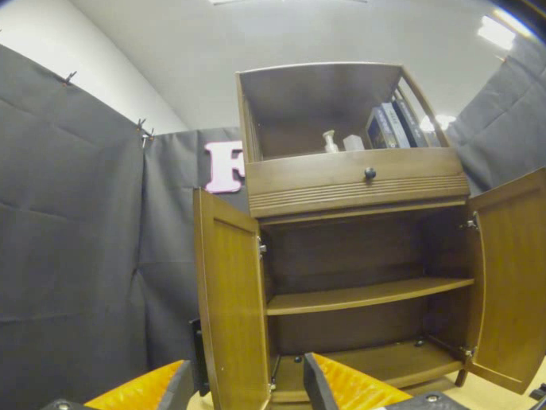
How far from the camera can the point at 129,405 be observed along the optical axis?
6.7 cm

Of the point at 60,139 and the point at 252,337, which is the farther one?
the point at 60,139

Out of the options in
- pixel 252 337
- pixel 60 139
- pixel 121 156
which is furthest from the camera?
pixel 121 156

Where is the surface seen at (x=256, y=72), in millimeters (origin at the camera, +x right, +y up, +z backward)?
(-50, 616, -915)

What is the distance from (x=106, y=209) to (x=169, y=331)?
2.373 ft

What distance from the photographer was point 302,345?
2.749 ft

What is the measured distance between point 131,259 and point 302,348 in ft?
2.899

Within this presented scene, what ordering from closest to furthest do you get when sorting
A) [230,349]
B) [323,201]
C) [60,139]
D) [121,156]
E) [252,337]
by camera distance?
[230,349] < [252,337] < [323,201] < [60,139] < [121,156]

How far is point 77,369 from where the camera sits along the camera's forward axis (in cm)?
50.7

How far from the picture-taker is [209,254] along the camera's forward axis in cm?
33.8

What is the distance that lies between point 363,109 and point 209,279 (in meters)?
1.093

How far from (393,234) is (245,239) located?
684 mm

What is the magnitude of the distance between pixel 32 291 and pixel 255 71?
48.31 inches

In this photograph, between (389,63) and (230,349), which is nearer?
(230,349)

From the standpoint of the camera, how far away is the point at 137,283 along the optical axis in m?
1.012

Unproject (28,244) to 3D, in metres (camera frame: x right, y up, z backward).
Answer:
(-0.805, -0.119, -0.543)

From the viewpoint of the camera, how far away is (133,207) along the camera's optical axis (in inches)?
46.52

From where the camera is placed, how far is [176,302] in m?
1.067

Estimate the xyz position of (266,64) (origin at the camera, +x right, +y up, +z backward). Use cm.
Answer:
(-1.7, 184.6, -252.7)

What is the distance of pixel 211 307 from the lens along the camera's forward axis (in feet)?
1.033

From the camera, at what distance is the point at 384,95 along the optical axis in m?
0.977

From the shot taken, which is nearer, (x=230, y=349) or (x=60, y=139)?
(x=230, y=349)

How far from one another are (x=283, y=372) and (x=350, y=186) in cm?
67.8
